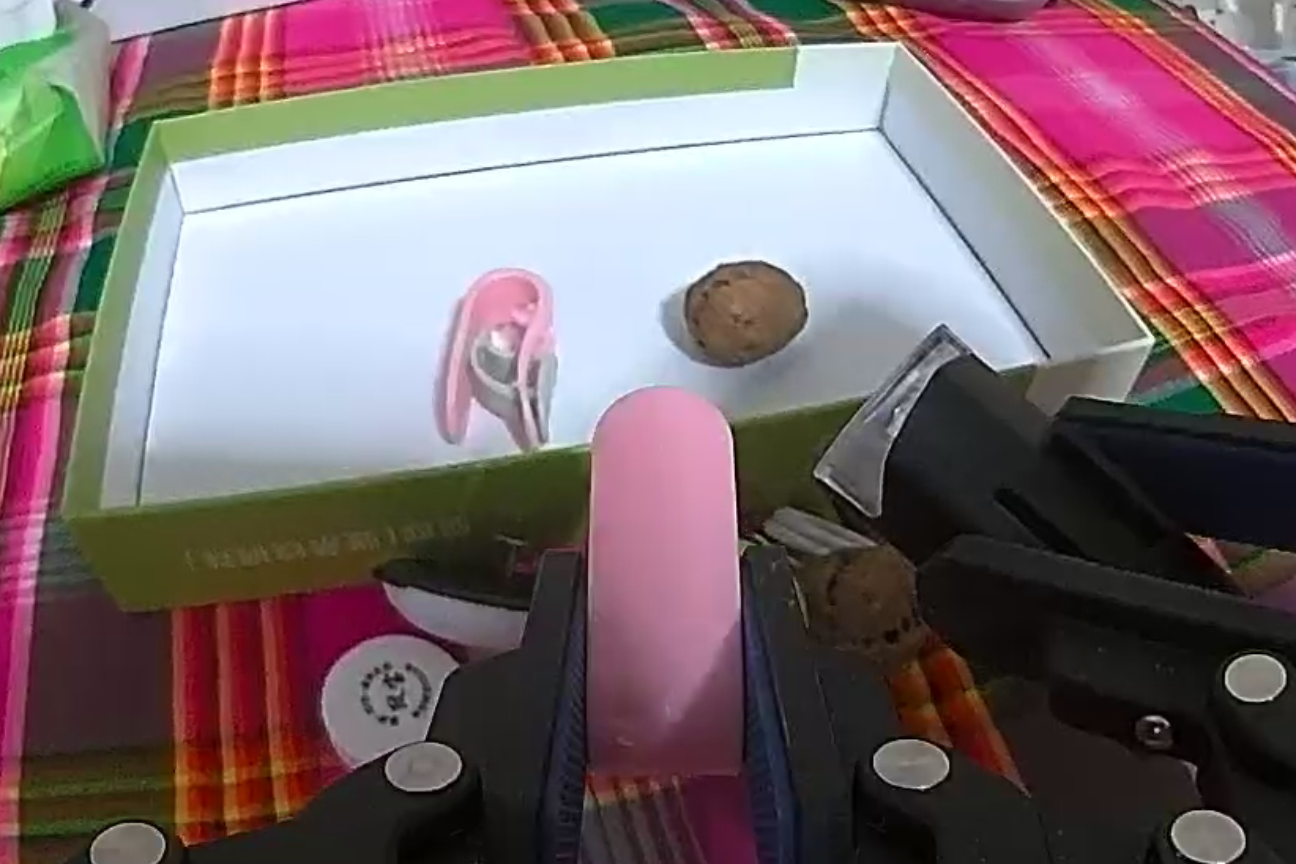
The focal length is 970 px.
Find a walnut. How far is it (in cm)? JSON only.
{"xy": [744, 311], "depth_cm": 22.9}
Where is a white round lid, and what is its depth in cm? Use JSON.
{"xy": [385, 691], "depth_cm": 15.7}
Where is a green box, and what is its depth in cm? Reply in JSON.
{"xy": [283, 538], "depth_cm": 17.5}
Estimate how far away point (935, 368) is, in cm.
12.8
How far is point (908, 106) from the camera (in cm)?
30.9
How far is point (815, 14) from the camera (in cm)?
41.2
